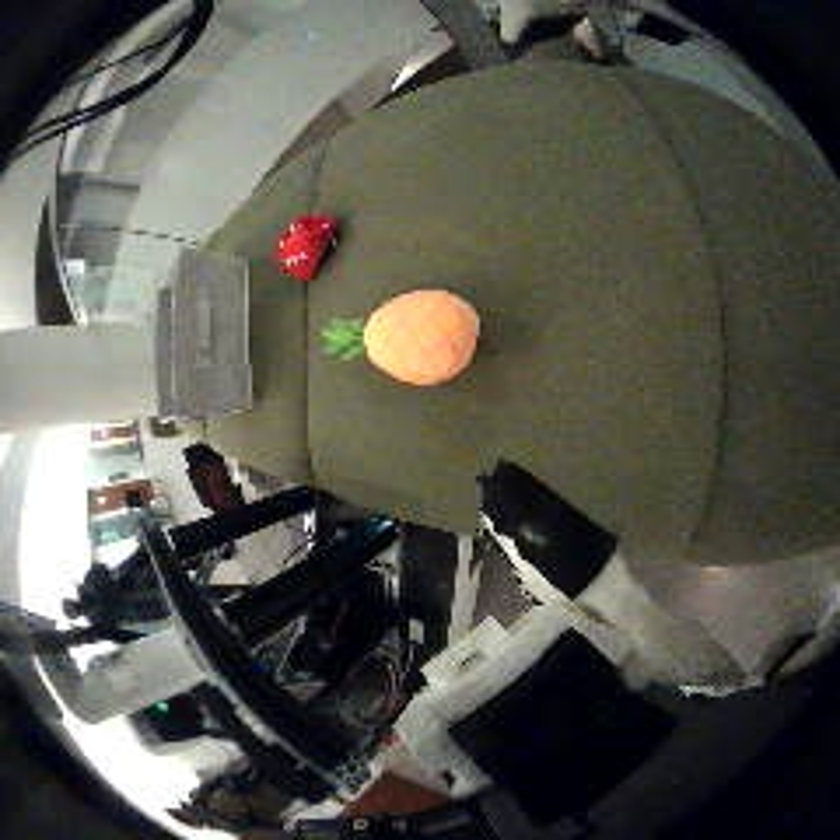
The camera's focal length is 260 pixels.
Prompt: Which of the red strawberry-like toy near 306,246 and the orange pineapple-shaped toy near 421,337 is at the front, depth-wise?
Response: the orange pineapple-shaped toy

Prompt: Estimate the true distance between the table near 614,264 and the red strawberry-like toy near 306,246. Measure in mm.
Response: 377 millimeters

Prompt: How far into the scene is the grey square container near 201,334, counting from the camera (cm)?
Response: 40.1 centimeters

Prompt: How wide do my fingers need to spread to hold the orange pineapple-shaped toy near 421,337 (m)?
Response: 0.071 meters

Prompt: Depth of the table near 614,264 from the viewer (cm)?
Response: 19.5 centimeters

